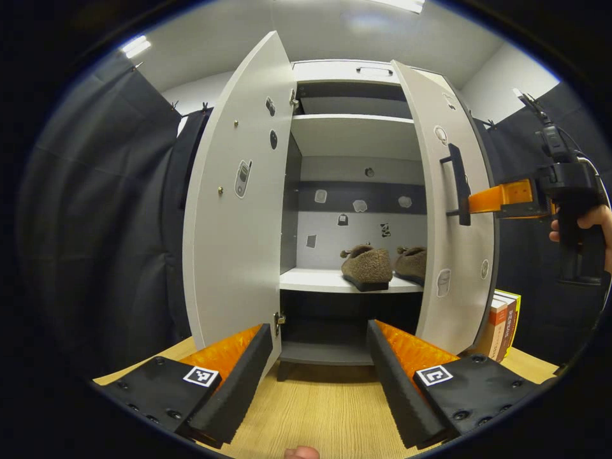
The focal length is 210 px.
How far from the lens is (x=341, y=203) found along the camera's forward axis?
2.171 feet

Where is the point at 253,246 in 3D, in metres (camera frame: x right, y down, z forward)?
(-0.080, 0.029, 0.301)

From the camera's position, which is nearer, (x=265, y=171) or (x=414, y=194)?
(x=265, y=171)

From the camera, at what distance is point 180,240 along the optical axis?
915 mm

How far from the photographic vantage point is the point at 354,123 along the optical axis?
463 mm

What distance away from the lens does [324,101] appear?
22.50 inches

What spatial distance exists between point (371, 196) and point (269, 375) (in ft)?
2.32

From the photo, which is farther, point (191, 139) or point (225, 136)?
point (191, 139)

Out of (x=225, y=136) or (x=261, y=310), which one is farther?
(x=261, y=310)

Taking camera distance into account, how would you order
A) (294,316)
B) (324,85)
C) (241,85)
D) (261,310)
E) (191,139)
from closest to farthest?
(241,85)
(261,310)
(324,85)
(294,316)
(191,139)

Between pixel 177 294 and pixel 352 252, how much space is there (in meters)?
0.95

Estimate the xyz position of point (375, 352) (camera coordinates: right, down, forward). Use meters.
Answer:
(0.045, 0.094, 0.108)

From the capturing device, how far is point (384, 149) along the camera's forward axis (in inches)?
22.87

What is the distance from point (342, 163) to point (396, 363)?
26.74 inches

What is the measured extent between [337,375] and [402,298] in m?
0.37

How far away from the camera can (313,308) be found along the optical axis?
667 millimetres

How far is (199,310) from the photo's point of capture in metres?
0.17

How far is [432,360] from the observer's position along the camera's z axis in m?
0.07

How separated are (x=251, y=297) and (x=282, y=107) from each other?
0.44 meters

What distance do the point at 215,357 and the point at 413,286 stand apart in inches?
14.66

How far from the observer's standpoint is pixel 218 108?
18.0 centimetres

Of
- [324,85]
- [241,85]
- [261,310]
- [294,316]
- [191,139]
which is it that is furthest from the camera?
[191,139]

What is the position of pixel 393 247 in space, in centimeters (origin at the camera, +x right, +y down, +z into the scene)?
(29.2, 6.9, 63.5)
